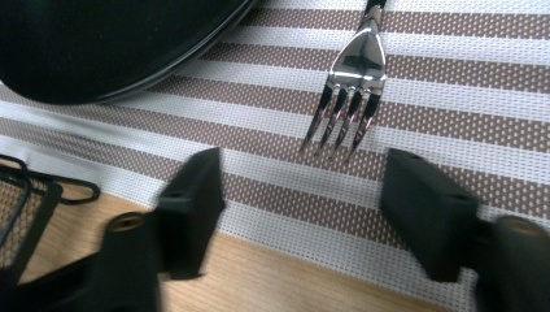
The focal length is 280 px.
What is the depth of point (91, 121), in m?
0.165
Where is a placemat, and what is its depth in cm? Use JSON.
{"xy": [465, 108], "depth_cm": 10.9}
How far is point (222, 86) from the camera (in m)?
0.144
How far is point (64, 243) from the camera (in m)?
0.147
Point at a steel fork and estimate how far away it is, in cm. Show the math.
Location: (356, 78)
Endpoints: (329, 70), (381, 90)
Apparent size = sqrt((381 - 329)^2 + (90 - 70)^2) = 56 px
Real size ≈ 2.5 cm
Distance from the camera = focal length * real size / apparent size = 280 * 2.5 / 56 = 12.5 cm
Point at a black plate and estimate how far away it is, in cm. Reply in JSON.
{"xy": [88, 50], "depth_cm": 16.6}
